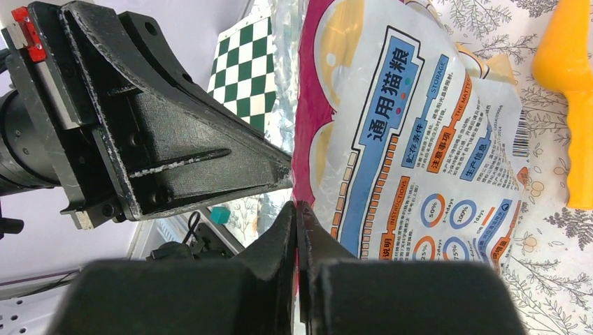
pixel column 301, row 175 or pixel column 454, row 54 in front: Pixel column 301, row 175.
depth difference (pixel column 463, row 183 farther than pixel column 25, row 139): 4.7 cm.
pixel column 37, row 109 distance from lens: 12.8 cm.
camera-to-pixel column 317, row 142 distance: 13.7 cm.
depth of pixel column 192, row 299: 3.1 cm.
